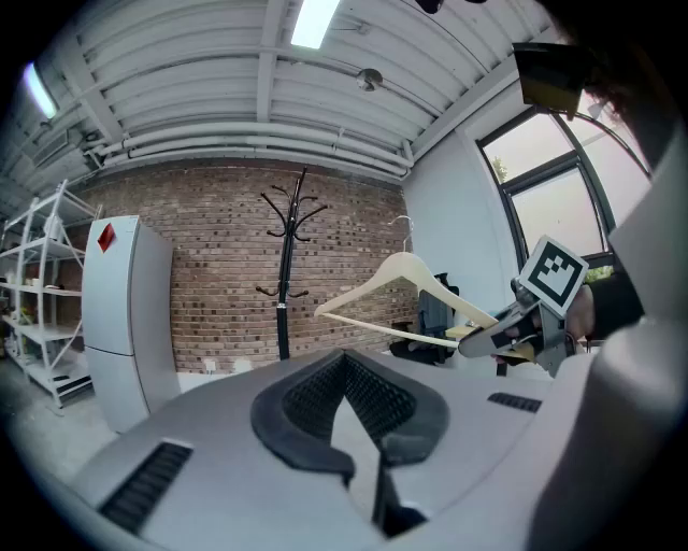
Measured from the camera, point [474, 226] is 128.3 cm away.
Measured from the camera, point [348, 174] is 188.7 cm away.
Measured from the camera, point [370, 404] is 7.9 cm away.
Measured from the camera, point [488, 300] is 116.3 cm away.
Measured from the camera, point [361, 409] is 8.6 cm away.
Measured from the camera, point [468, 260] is 137.1 cm away.
